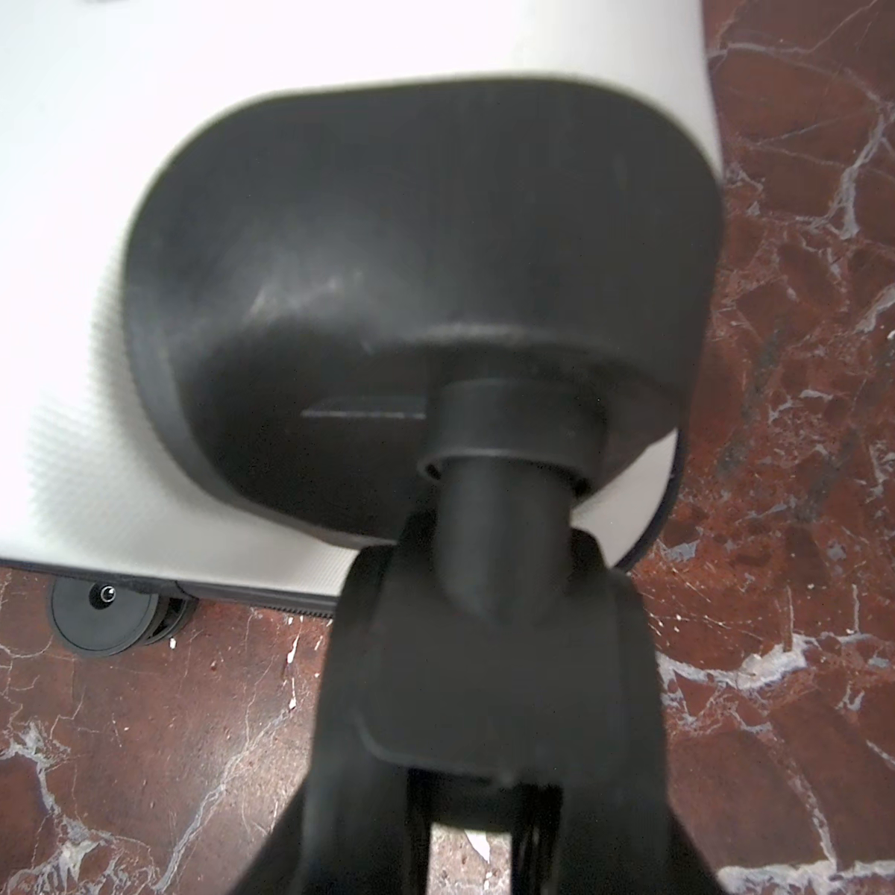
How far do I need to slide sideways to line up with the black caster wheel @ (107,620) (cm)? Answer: Left: 17.9 centimetres
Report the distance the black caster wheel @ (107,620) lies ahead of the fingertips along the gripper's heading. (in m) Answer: Around 0.132 metres
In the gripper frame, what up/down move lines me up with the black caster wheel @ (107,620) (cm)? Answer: Down: 9.8 centimetres
